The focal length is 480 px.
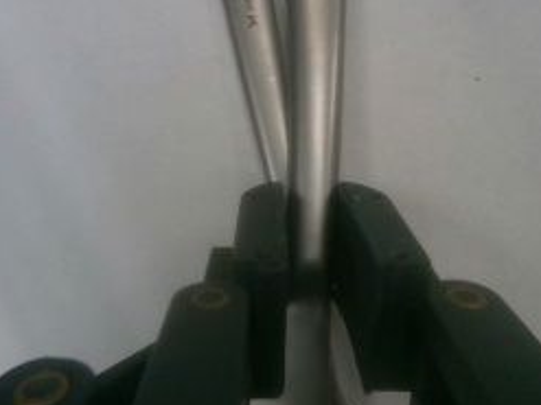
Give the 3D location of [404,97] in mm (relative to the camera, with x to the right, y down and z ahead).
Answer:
(32, -26, 115)

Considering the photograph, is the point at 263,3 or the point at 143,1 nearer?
the point at 263,3

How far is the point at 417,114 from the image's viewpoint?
4.49 inches

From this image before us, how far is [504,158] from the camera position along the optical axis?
111 millimetres

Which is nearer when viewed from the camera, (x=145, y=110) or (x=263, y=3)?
(x=263, y=3)

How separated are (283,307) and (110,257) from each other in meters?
0.067

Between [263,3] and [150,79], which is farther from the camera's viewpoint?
[150,79]

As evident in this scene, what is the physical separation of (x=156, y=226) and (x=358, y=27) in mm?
71

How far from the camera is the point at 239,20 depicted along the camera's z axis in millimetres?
108

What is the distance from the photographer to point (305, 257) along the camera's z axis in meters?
0.090

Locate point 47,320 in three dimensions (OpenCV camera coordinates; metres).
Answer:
(-0.059, 0.031, 0.126)

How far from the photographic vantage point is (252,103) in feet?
0.353

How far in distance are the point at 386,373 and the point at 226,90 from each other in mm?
78

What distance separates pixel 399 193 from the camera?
11.4 centimetres

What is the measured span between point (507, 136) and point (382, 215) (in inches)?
1.91

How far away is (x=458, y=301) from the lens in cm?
6.7

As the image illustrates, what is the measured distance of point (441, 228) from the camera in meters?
0.113

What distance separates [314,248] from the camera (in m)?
0.090

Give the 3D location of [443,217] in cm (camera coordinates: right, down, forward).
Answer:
(4.1, 0.4, 11.3)

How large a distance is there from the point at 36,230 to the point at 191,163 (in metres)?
0.047

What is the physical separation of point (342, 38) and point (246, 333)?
2.82 inches
